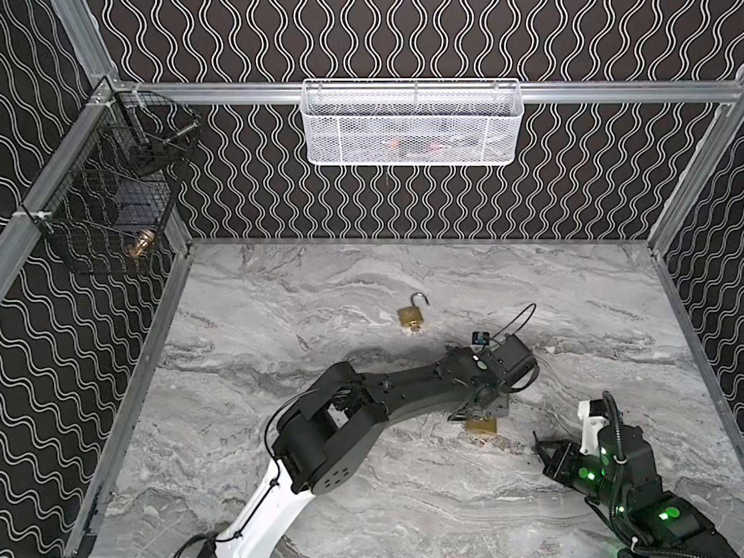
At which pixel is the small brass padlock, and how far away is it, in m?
(411, 319), 1.069 m
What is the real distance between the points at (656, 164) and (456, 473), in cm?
79.3
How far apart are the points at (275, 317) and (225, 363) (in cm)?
14.3
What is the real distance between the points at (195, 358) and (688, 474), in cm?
95.3
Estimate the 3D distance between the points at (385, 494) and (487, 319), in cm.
43.3
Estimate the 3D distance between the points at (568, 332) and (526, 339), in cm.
9.3
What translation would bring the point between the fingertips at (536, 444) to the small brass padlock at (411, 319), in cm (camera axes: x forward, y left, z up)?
20.6, 21.0, 20.7
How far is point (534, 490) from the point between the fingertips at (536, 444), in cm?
7.9
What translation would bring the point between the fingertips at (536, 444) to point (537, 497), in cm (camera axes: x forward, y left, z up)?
-1.0, 0.1, -8.7
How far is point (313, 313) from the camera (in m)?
1.096
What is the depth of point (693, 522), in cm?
60.7
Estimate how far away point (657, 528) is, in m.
0.607
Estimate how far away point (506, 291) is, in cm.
113.7
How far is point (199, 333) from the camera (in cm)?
106.5
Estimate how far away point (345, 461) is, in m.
0.528
